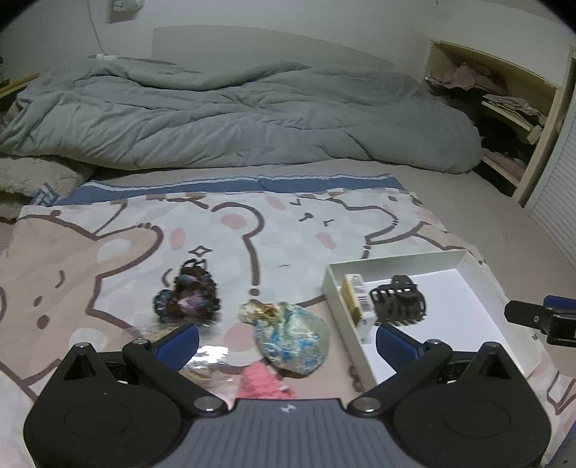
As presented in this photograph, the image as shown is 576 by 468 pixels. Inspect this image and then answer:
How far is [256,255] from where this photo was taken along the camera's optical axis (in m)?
0.424

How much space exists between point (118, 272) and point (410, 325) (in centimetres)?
44.9

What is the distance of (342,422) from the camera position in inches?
2.15

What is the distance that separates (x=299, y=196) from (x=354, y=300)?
31.0 centimetres

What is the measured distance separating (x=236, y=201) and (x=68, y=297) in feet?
1.157

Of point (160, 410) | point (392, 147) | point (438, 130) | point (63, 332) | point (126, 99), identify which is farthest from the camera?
point (438, 130)

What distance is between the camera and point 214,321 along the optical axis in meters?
0.329

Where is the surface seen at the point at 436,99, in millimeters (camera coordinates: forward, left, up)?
(1063, -787, 867)

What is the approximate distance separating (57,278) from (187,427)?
43.9cm

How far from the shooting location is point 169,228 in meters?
0.429

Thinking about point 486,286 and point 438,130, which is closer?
point 486,286

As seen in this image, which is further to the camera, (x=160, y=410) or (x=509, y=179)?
(x=509, y=179)

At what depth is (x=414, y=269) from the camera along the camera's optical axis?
1.433ft

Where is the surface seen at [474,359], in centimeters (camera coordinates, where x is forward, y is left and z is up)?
(7.2, -6.4, -3.3)

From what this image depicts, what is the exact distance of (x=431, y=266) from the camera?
0.448 m

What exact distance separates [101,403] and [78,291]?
373 millimetres

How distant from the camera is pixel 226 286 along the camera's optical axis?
0.373m

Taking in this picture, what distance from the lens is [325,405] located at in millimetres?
61

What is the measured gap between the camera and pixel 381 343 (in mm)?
130

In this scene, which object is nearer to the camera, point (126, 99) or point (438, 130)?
point (126, 99)

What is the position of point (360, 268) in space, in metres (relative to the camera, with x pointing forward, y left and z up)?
(0.395, -0.110, -0.008)

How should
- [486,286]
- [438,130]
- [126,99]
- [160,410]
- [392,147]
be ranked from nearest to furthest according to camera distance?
[160,410]
[486,286]
[126,99]
[392,147]
[438,130]

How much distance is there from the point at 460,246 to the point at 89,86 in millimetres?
1087
